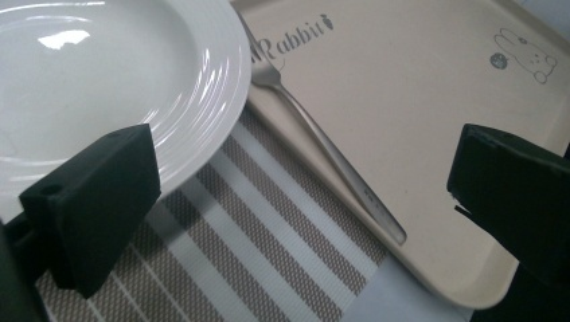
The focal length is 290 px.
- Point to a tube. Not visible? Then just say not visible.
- not visible
- Give the pixel coordinates of a white plate. Not visible? Then just say not visible.
- column 100, row 74
- Is the striped placemat at column 269, row 262 less than 40cm away from where the picture was taken? Write 1 for yes and 0 for no. Not visible? Then just say not visible.
- 1
- For this image, determine the depth of the silver fork at column 321, row 144. Answer in cm. Roughly is fine. Not visible? Then just say not visible.
- 20cm
- Tell me how far into the scene the beige tray at column 417, row 101 sits, measured from the camera. Answer in cm. Roughly is fine. Not visible? Then just say not visible.
- 24cm
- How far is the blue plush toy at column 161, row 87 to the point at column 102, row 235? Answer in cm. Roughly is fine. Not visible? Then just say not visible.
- not visible
